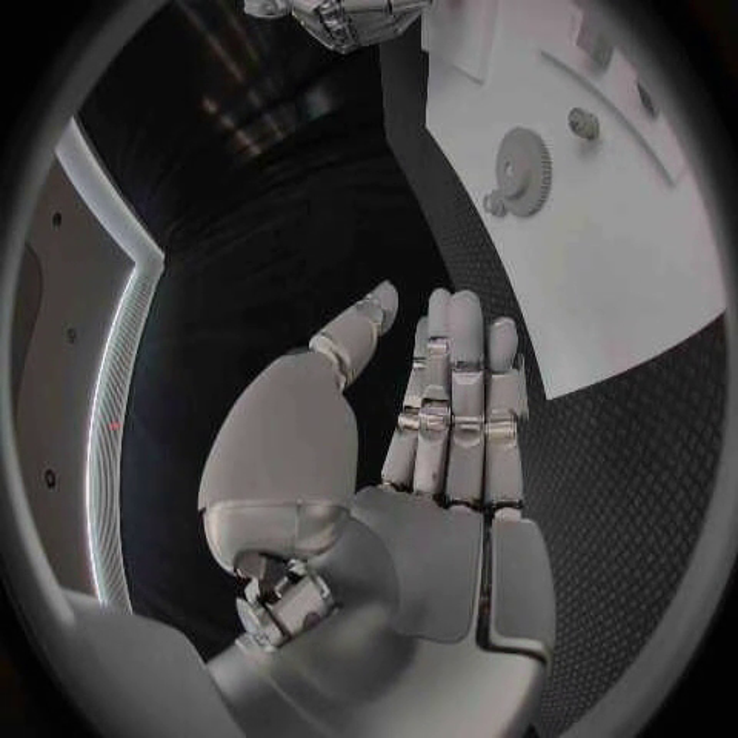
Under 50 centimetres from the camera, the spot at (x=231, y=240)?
No.

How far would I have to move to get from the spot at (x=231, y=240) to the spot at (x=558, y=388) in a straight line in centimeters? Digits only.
159.3

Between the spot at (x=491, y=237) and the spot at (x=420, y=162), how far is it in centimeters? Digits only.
25.7

